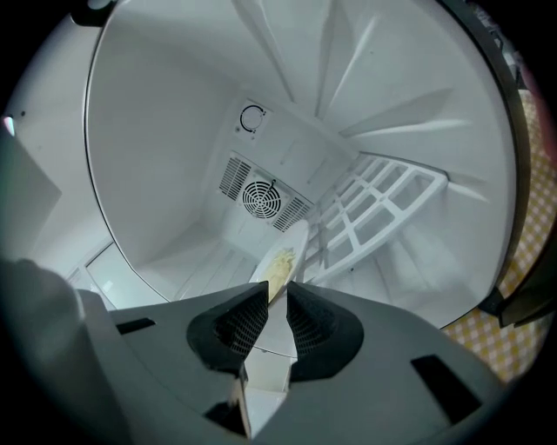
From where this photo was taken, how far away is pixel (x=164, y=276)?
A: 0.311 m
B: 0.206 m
B
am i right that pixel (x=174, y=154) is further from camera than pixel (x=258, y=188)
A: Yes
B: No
B
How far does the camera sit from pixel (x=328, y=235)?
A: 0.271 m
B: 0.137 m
B
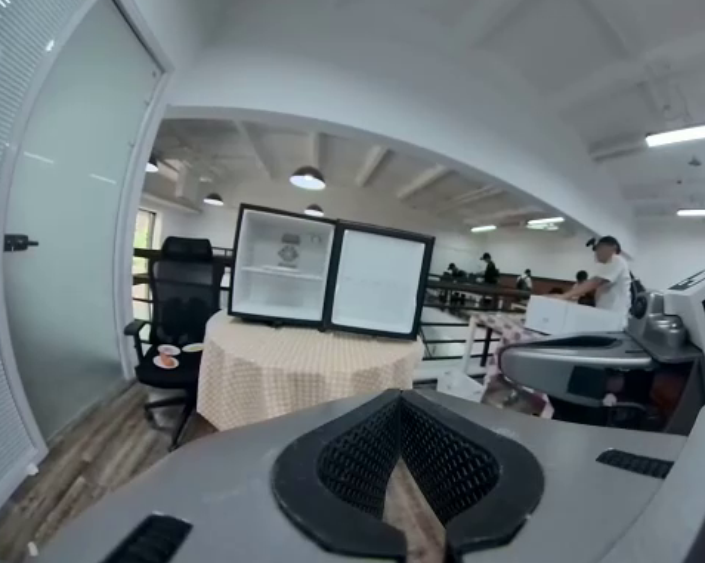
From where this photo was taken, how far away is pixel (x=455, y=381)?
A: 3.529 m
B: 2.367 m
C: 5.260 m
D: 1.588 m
D
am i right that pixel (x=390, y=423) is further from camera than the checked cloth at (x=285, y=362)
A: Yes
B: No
B
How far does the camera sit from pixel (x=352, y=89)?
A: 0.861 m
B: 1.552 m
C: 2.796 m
B
